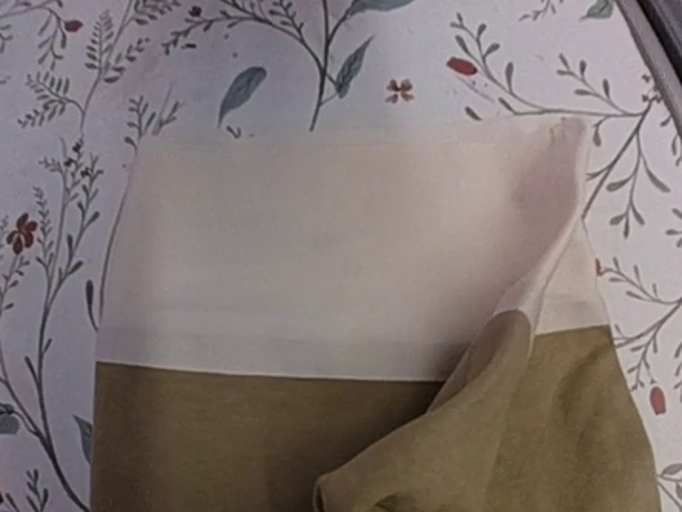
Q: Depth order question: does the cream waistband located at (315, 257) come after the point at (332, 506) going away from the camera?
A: Yes.
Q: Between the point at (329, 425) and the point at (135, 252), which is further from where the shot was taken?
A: The point at (135, 252).
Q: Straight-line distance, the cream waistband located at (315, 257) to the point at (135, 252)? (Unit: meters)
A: Roughly 0.057 m.
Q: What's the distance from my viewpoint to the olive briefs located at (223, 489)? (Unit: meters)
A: Roughly 0.125 m.
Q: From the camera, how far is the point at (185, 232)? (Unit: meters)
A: Roughly 0.154 m.
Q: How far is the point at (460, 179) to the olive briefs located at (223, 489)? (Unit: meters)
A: Roughly 0.113 m.
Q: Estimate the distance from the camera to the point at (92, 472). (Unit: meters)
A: Roughly 0.128 m.
